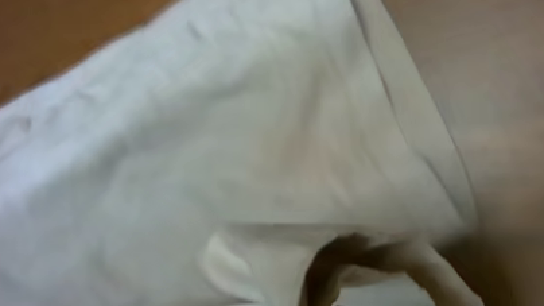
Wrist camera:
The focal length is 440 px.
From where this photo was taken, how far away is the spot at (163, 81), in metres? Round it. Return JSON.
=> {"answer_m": 0.38}
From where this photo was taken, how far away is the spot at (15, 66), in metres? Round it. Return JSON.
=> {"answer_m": 0.46}
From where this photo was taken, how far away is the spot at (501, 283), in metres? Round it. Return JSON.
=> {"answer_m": 0.26}
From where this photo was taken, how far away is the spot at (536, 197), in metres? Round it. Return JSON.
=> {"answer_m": 0.26}
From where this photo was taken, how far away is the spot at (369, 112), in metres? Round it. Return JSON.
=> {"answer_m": 0.31}
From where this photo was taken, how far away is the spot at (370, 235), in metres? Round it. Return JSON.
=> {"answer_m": 0.30}
